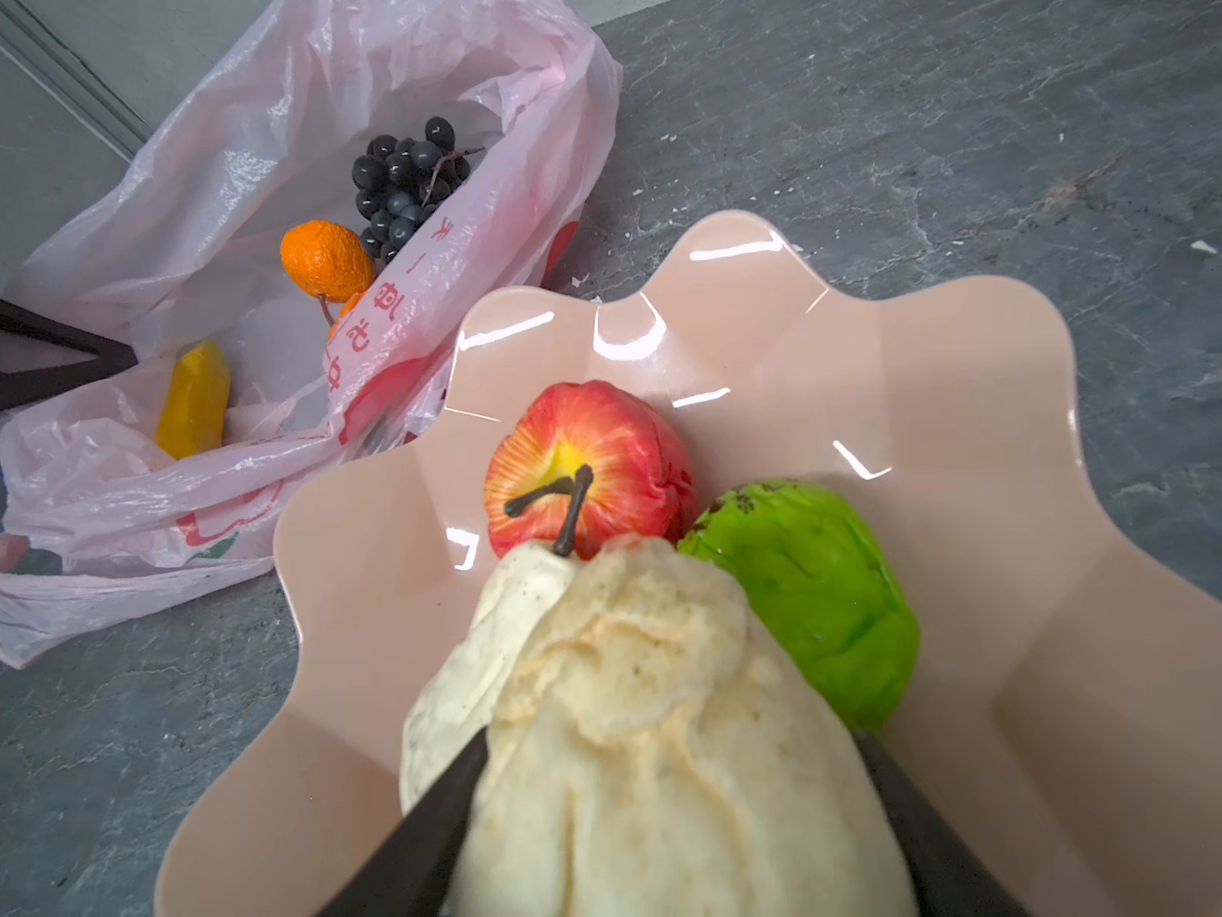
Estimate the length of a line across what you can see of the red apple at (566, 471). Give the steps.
True span ~ 6.1 cm
Edge pixels: (486, 481), (688, 458)
Span in the image = sqrt((688 - 486)**2 + (481 - 458)**2) = 203 px
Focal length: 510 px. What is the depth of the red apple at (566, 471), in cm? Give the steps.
Depth = focal length * true span / span in the image = 510 * 6.1 / 203 = 15.3 cm
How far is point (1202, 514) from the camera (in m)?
0.16
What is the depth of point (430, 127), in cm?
34.2
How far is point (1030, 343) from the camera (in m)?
0.13
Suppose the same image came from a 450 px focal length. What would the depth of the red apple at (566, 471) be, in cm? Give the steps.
Depth = focal length * true span / span in the image = 450 * 6.1 / 203 = 13.5 cm
